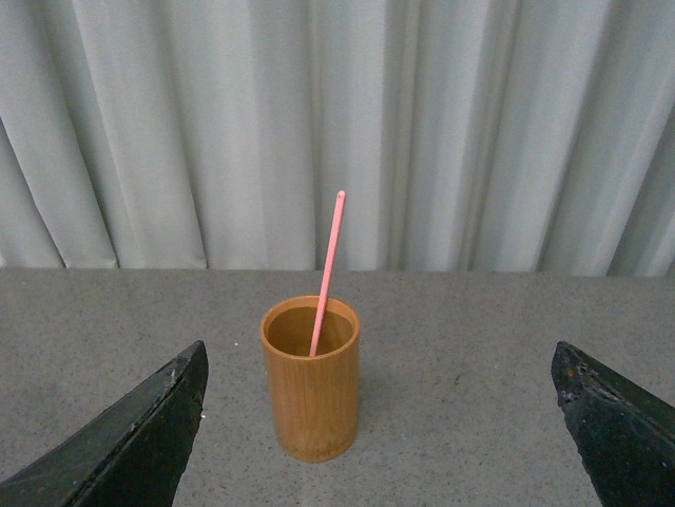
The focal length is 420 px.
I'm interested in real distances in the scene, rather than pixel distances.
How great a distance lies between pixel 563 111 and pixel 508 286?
252 mm

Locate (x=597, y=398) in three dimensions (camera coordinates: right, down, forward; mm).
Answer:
(52, 28, 84)

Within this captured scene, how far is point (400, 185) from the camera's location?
63.4 cm

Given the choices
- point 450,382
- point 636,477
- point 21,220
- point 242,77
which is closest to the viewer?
point 636,477

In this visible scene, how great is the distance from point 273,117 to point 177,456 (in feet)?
1.65

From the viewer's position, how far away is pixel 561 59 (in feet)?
1.72

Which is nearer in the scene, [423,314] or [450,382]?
[450,382]

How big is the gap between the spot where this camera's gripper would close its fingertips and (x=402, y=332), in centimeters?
44.4

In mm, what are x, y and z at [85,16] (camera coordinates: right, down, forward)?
(-284, -273, 470)

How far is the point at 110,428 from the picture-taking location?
70mm

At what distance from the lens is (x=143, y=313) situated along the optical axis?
56.3 cm

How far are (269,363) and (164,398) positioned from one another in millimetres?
260

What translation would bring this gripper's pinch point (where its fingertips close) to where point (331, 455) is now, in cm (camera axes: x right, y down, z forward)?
(-1.3, 15.6, 27.8)

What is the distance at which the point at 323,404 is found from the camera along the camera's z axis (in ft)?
1.11

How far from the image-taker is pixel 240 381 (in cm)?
46.1

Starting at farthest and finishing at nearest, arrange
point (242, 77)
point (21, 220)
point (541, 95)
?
point (21, 220) → point (541, 95) → point (242, 77)

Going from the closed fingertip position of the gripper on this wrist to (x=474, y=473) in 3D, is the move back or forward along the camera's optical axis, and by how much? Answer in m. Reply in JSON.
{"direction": "forward", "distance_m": 0.268}

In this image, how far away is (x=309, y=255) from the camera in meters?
0.66

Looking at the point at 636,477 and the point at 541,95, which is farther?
the point at 541,95

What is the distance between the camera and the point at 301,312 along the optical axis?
1.252 feet

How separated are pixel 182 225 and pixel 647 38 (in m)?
0.66

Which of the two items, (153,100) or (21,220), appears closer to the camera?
(153,100)

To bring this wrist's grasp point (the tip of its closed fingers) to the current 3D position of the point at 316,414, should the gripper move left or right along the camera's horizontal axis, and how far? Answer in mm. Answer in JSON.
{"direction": "left", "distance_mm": 25}

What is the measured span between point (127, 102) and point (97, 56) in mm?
57

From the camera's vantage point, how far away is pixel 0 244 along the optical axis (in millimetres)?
644

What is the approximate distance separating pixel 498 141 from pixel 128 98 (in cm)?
50.5

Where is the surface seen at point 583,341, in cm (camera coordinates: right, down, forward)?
(30.8, 10.4, 52.1)
